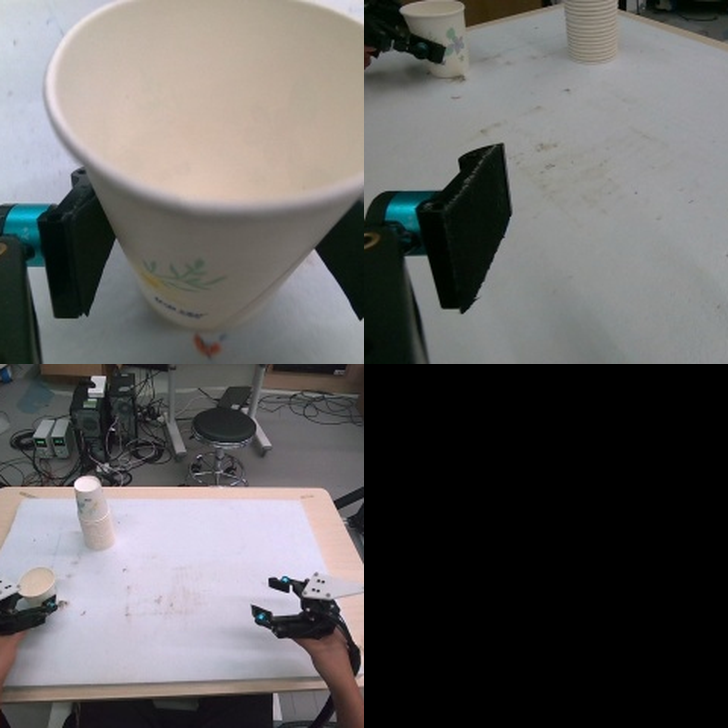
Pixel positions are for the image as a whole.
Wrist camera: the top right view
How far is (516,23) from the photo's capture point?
2.017ft

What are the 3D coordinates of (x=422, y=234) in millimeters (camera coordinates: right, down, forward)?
(-26, 11, 75)

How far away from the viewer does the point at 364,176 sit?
0.330 meters

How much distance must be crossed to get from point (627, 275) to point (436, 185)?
0.185 meters

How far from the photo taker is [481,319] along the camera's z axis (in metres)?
0.207

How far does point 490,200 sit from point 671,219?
0.180 metres

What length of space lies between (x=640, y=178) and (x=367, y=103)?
34.9 centimetres

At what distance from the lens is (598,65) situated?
1.480 ft

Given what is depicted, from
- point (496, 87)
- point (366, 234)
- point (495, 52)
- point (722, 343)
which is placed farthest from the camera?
point (495, 52)

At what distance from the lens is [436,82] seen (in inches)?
18.28

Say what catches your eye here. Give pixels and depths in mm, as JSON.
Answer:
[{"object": "cup", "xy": [437, 35], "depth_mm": 427}]

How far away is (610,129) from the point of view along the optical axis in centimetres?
33.4

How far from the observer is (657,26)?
53.8 cm

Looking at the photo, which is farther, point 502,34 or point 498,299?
point 502,34

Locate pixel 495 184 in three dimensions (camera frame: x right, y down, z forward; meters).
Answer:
(-0.015, 0.001, 0.104)

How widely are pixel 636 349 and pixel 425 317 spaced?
128mm

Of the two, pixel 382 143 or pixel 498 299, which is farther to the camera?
pixel 382 143

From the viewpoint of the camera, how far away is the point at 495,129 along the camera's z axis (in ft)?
1.182
